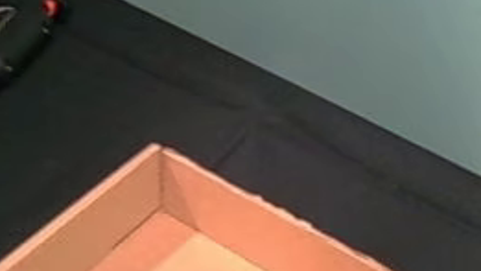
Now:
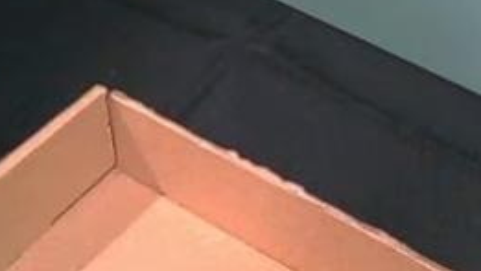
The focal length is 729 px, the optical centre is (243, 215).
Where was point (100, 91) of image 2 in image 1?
[155, 147]
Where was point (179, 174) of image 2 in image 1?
[213, 213]
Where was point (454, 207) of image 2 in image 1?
[426, 247]
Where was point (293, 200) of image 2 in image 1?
[303, 233]
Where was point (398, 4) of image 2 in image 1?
[387, 82]
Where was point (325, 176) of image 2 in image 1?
[325, 220]
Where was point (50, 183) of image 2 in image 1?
[114, 217]
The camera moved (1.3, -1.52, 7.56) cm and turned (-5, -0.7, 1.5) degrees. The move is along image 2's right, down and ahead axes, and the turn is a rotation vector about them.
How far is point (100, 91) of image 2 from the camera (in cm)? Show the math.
Match in image 1: (155, 147)
Lens distortion: small
Corrected for the turn = (155, 147) rotated by (5, 0.7, -1.5) degrees = (160, 85)
Disparity in x = 160 - 100 = 60 px
Pixels from centre = 160 - 243 = -83 px
Depth = (focal length · move right - pixels from centre · move ahead) / disparity = (729 · 1.3 - (-83) · 7.56) / 60 = (947.7 - (-627.48)) / 60 = 1575.18 / 60 = 26.3 cm
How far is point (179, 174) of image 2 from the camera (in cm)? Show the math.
Match in image 1: (213, 213)
Lens distortion: small
Corrected for the turn = (213, 213) rotated by (5, 0.7, -1.5) degrees = (221, 150)
Disparity in x = 221 - 179 = 42 px
Pixels from centre = 221 - 243 = -22 px
Depth = (focal length · move right - pixels from centre · move ahead) / disparity = (729 · 1.3 - (-22) · 7.56) / 42 = (947.7 - (-166.32)) / 42 = 1114.02 / 42 = 26.5 cm
